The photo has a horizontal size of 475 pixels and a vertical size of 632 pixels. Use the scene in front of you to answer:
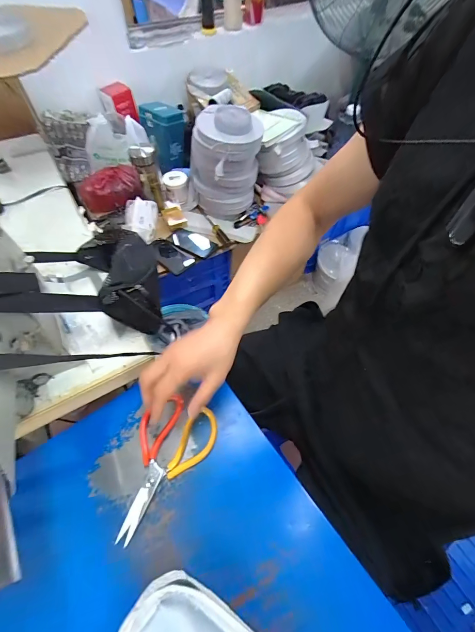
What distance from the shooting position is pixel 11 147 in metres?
0.70

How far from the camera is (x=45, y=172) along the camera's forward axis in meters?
0.74

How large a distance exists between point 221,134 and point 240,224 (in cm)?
27.0

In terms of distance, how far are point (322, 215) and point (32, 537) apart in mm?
706

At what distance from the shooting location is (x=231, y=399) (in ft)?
1.61

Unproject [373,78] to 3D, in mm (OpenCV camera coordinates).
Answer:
(132, -231, 294)

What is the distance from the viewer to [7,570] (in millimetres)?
216

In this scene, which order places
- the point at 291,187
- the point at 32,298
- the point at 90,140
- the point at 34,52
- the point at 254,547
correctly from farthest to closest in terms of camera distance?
the point at 291,187, the point at 90,140, the point at 34,52, the point at 254,547, the point at 32,298

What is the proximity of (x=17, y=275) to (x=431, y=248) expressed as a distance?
413 millimetres

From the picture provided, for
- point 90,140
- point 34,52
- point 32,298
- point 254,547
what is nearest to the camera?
point 32,298

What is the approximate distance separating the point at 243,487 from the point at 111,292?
1.122ft

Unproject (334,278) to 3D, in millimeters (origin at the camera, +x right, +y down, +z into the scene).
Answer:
(422, -162, 1315)

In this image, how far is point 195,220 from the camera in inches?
38.40

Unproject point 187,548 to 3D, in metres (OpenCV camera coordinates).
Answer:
(-0.065, 0.301, 0.393)

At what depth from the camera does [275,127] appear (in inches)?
36.40

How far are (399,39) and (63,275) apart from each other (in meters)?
1.30

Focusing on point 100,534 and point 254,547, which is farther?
point 100,534

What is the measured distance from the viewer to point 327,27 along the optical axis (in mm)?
870

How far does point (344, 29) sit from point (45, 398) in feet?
4.03

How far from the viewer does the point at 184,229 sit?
96.2 cm

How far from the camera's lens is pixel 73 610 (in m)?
0.48

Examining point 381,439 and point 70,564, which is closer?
point 381,439

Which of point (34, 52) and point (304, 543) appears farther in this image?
point (34, 52)
